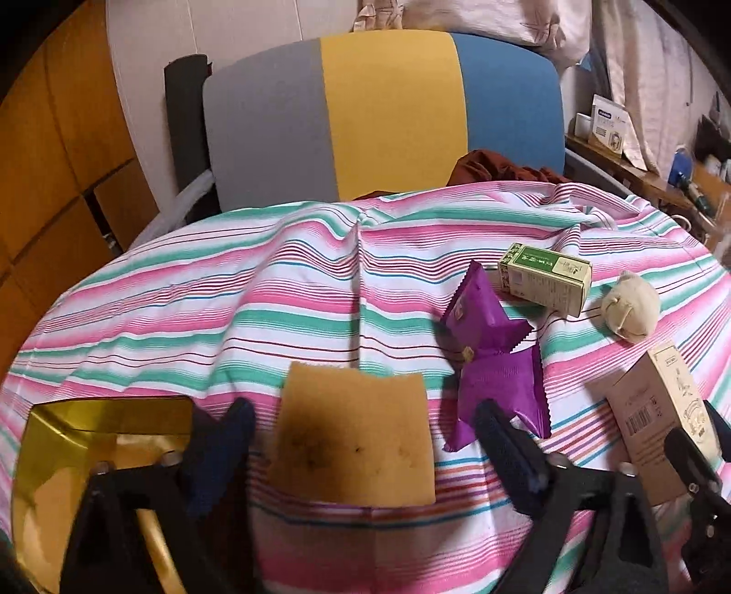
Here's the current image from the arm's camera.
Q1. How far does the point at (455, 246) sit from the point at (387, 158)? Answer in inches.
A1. 21.8

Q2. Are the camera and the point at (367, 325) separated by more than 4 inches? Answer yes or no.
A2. Yes.

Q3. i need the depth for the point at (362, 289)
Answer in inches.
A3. 7.7

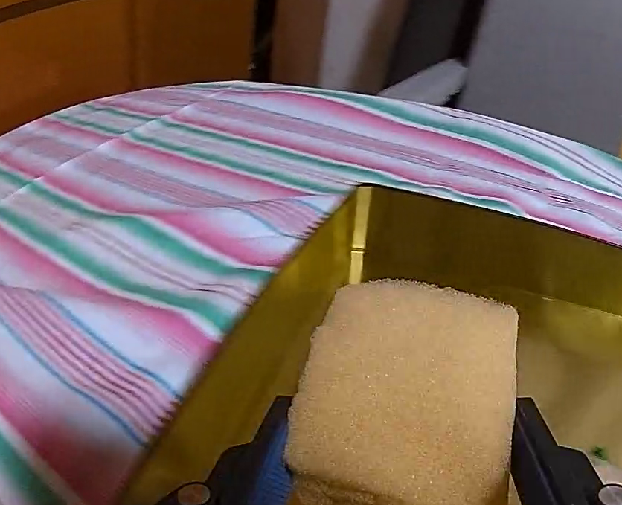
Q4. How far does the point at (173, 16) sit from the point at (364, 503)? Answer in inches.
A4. 34.9

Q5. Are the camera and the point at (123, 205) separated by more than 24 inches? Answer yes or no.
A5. No.

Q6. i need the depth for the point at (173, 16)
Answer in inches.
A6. 30.1

